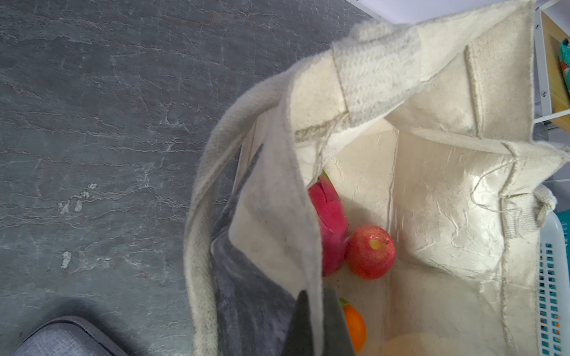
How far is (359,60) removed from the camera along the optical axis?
8.8 cm

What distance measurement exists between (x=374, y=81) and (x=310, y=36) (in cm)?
36.9

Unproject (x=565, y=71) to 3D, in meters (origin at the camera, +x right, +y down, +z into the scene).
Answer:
(0.461, -0.163, 0.357)

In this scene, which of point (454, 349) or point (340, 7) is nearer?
point (454, 349)

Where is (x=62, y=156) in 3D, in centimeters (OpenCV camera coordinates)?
(-22.6, -2.2, 28.4)

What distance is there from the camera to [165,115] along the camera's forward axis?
320 mm

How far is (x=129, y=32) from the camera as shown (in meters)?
0.321

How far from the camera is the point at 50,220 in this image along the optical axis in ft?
0.899

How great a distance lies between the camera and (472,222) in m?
0.257

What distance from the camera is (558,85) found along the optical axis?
355mm

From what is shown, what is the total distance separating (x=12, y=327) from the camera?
0.257 meters

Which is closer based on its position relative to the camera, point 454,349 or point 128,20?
point 454,349

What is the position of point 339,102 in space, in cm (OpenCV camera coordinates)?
(2.2, -2.8, 9.6)

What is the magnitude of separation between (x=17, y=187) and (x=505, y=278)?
508 millimetres

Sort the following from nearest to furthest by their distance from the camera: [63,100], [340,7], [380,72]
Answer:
[380,72], [63,100], [340,7]

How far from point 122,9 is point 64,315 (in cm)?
32.0

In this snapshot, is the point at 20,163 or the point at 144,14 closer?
the point at 20,163

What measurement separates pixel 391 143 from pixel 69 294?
1.282 feet

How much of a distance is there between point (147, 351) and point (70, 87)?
0.273 m

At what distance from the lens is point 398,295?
1.047 ft

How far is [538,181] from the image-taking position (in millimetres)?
201

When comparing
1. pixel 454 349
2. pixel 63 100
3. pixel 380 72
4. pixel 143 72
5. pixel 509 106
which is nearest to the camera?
pixel 380 72

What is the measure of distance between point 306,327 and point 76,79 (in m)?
0.354
